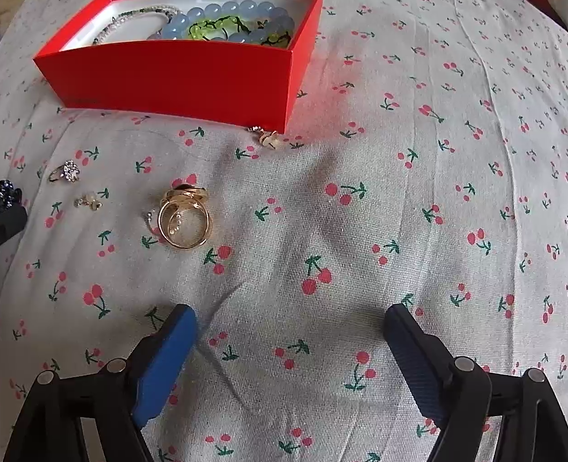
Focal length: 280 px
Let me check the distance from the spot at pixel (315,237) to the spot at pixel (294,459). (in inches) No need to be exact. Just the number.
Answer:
4
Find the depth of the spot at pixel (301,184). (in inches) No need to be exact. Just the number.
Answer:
5
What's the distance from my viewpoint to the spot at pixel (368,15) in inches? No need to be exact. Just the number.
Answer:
7
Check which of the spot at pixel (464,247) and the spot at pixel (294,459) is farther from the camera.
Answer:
spot at pixel (464,247)
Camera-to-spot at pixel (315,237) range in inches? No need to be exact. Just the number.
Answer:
5
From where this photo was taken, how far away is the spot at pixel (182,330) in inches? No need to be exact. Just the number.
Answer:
4
